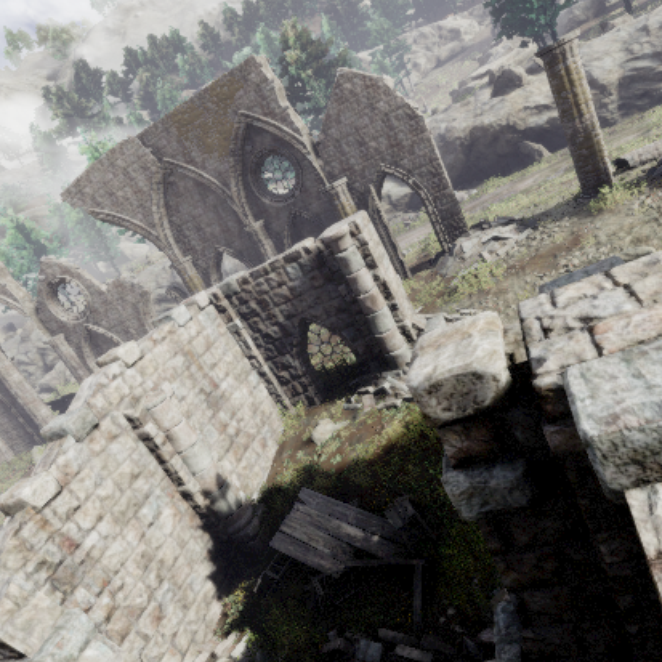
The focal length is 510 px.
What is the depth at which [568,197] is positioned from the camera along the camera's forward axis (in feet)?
59.9

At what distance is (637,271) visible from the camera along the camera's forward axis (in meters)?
3.60

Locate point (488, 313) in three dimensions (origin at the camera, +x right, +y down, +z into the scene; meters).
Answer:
(1.22, -0.13, 3.90)

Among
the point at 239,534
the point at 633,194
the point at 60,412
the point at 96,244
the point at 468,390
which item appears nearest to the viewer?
the point at 468,390

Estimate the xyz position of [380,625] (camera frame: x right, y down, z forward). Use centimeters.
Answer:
(90, 533, 889)

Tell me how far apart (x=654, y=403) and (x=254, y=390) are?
14.1 meters

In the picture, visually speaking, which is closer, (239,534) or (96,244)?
(239,534)

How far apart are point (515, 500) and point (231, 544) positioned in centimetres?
992

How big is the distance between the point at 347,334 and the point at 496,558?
36.2 ft

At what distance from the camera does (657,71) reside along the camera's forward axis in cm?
2513

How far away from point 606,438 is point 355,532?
30.4 ft

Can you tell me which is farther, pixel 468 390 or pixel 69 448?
pixel 69 448

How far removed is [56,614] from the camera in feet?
24.2

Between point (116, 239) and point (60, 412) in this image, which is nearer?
point (60, 412)

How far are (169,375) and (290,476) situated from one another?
425cm

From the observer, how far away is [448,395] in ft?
11.4

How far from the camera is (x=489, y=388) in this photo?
3.39m

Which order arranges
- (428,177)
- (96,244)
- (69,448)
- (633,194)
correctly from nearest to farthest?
(69,448) < (633,194) < (428,177) < (96,244)

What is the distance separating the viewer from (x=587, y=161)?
54.1ft

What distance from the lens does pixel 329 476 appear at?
43.1ft

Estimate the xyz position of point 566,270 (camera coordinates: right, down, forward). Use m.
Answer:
(6.74, -1.70, 14.41)

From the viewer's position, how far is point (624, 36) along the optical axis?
88.2 ft

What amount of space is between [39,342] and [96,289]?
25083mm
